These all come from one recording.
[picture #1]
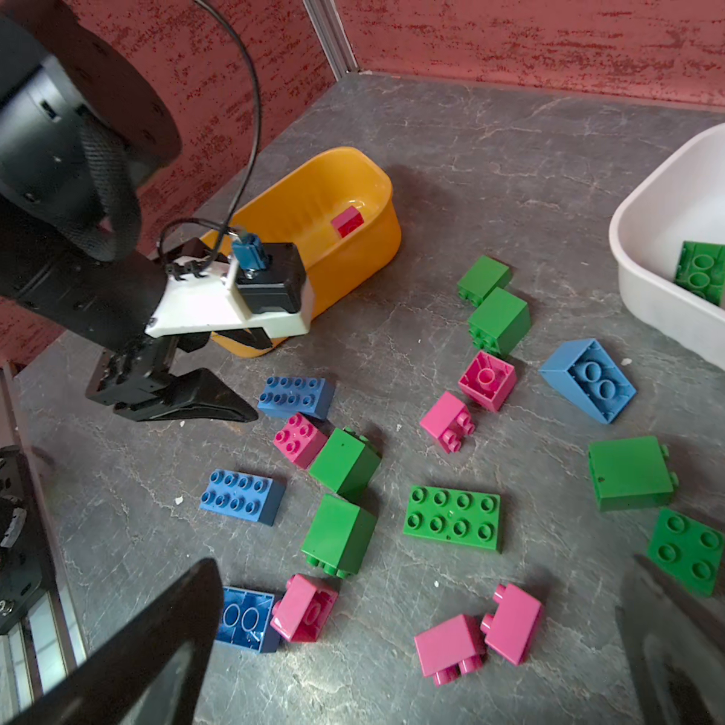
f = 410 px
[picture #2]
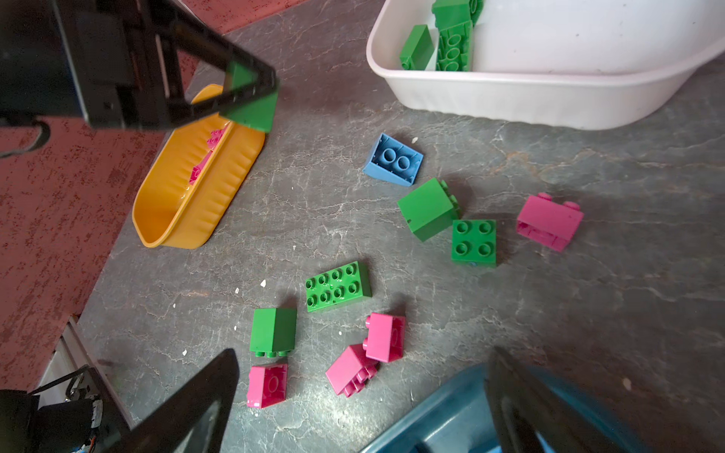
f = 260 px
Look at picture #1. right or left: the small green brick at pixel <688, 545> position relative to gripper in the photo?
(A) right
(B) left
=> A
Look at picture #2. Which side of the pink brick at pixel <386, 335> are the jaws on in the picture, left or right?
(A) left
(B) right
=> A
